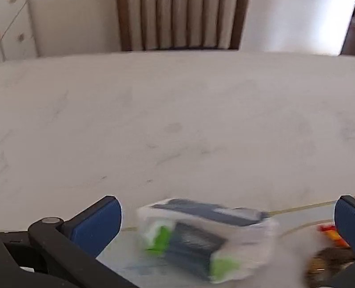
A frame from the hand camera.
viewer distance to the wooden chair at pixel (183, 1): 1.052 m
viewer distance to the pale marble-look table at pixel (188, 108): 0.427 m
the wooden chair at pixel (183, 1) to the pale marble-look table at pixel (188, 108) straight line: 0.758 m
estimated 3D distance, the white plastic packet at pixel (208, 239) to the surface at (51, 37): 1.116 m
